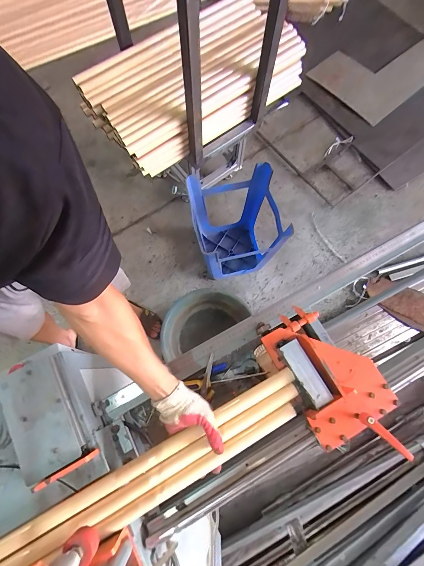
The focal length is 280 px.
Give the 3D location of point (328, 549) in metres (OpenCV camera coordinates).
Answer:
(0.425, 0.971, 1.006)

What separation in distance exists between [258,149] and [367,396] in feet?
4.807

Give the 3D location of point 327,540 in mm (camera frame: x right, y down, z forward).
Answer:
(428, 950, 1019)

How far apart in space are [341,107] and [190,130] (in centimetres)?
131.7

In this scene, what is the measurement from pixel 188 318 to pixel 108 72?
104.3 cm

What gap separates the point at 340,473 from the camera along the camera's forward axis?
1136 mm

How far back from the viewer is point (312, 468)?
1163 millimetres

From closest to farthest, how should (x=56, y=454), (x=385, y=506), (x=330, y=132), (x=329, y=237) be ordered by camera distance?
(x=56, y=454)
(x=385, y=506)
(x=329, y=237)
(x=330, y=132)

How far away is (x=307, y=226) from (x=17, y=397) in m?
1.340

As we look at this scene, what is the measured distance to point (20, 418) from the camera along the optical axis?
0.521 m

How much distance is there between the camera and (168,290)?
4.392ft

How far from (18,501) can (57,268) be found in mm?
517

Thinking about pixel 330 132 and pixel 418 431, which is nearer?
pixel 418 431

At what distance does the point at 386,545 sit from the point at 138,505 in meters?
1.059

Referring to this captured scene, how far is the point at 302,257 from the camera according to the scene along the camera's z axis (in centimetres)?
142.5

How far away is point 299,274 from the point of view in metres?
1.391

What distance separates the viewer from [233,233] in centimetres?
138.6

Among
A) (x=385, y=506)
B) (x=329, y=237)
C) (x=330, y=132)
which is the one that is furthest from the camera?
(x=330, y=132)

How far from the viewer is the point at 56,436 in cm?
50.9

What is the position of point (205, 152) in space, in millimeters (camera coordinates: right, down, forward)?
(-26, -521, 1105)

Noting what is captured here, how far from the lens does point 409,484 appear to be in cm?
108.7

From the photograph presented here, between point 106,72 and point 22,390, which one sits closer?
point 22,390

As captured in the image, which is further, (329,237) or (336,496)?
(329,237)
